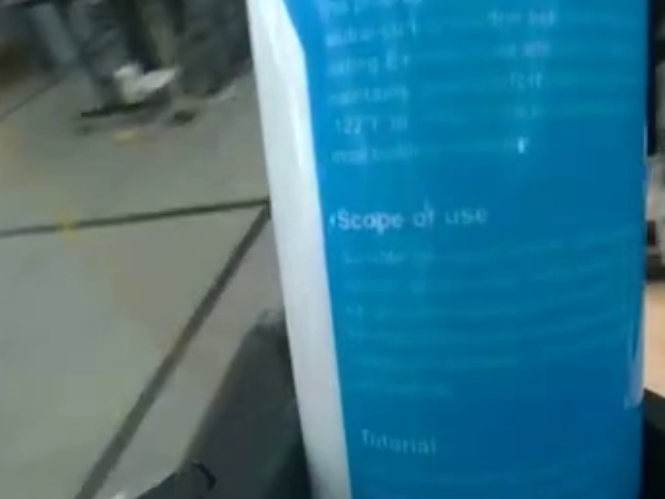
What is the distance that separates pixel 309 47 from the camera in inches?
2.81

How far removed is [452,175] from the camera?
0.068 m

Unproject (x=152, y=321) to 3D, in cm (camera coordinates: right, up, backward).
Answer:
(-61.9, -25.2, -223.9)

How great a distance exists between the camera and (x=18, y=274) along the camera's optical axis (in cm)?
285.3

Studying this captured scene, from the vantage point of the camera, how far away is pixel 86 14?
3.869 m

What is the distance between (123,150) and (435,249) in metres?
3.889

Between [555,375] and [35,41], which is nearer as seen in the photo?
[555,375]

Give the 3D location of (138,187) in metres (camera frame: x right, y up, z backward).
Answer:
(-0.939, 0.299, -3.209)

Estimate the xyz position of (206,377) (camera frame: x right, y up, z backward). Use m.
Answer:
(-0.373, -0.386, -1.912)

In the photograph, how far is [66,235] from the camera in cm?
303.1

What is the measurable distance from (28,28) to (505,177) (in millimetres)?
5549

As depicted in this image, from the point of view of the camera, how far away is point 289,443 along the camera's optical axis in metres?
0.080

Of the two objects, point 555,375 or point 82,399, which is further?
point 82,399

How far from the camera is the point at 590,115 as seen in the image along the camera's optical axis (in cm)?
6.8

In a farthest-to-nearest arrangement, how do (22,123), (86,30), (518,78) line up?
(22,123)
(86,30)
(518,78)

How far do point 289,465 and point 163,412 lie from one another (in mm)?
1887

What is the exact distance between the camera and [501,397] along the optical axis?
0.070 metres

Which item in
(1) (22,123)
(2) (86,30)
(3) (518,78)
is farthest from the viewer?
(1) (22,123)

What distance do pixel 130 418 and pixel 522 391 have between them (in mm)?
1942

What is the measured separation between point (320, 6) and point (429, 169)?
21 millimetres

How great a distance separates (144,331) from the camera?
220.9 cm

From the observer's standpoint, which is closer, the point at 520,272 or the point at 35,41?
the point at 520,272
